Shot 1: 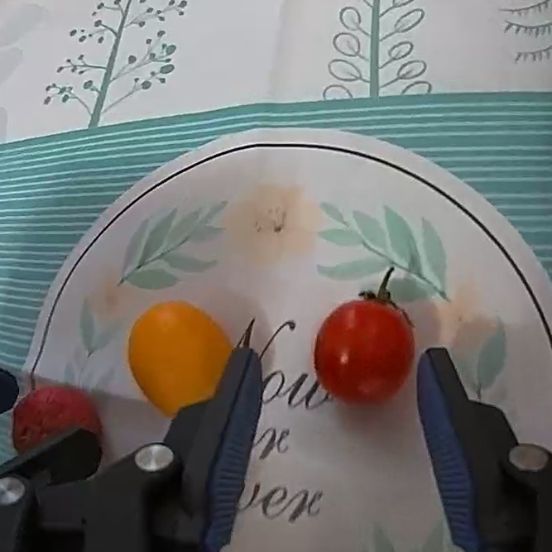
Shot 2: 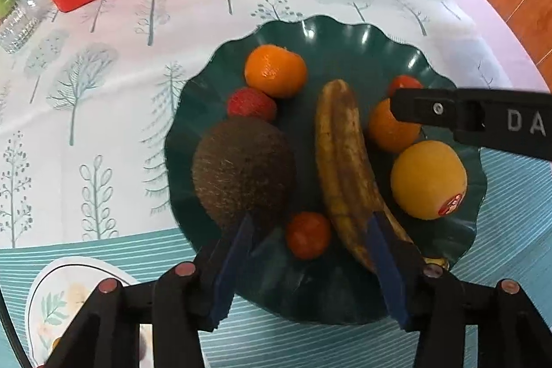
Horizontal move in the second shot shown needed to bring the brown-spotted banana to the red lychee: left.
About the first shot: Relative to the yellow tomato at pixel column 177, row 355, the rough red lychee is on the left in the image.
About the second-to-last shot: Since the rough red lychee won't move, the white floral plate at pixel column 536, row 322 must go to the left in the image to meet it.
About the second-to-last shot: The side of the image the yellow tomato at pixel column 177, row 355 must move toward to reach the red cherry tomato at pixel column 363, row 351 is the right.
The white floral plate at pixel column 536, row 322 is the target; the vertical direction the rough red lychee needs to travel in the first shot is up.
